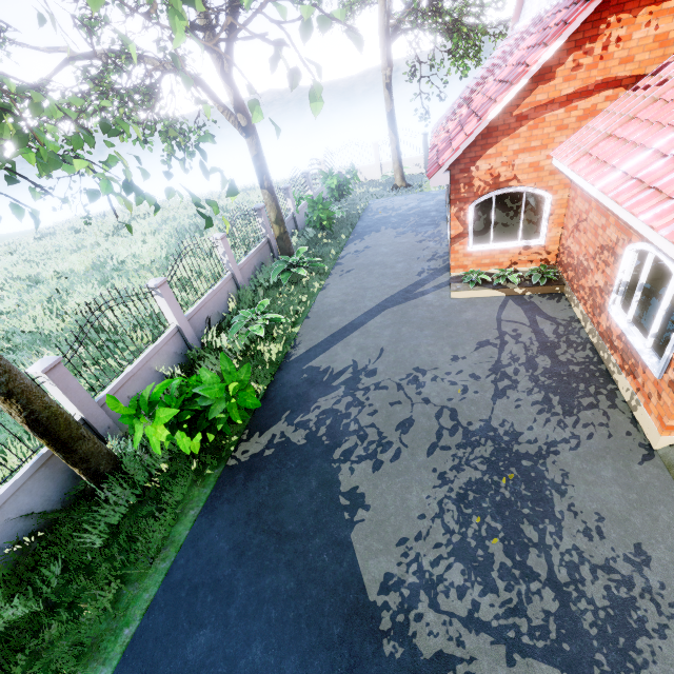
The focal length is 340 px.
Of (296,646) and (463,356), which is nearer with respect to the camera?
(296,646)

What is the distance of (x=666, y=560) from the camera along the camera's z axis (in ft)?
13.9

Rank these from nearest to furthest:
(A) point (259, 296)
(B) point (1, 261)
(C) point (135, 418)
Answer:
(C) point (135, 418), (A) point (259, 296), (B) point (1, 261)

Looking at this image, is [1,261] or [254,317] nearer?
[254,317]

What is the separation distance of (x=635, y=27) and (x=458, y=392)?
8.07 metres

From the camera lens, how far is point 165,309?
9203 mm

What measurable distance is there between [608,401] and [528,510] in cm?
283

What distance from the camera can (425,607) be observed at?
14.2ft

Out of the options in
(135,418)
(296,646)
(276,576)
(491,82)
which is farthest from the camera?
(491,82)

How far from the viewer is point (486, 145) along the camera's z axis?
8.44m

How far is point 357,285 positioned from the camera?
11.9m

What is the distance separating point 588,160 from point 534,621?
25.8 ft

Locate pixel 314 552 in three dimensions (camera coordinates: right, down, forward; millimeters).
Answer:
(-345, 3278, 5129)

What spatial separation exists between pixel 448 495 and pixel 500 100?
8.41m

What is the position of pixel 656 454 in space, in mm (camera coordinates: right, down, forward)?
(5016, 1843, 5289)

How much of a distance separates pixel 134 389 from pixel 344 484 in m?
5.71

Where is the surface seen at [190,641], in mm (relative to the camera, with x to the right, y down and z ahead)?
(-1975, 4099, 4531)

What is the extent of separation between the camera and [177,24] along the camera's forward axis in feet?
4.93

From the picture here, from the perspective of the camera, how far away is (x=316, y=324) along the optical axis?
10.4 meters

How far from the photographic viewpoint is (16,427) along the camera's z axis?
8758 mm

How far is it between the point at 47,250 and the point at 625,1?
3461 cm

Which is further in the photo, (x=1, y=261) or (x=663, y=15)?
(x=1, y=261)

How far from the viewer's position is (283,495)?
5988 millimetres
